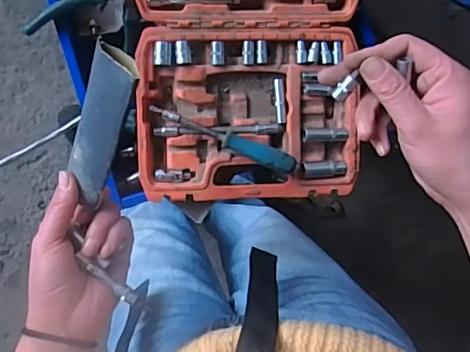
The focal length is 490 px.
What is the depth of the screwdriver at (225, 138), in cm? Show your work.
Edge pixels: (152, 106), (294, 171)
Real size across the view ≈ 16.9 cm
Apparent size = √((294 − 152)² + (171 − 106)²) = 156 px
Distance = focal length × real size / apparent size = 490 × 16.9 / 156 = 53.1 cm
